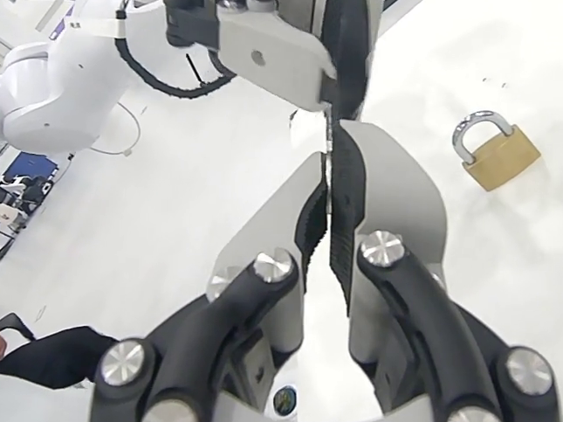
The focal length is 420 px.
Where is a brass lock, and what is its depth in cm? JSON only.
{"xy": [508, 153], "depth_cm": 28.1}
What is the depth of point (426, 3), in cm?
51.5
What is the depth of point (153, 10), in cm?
23.2
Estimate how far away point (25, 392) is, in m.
0.363
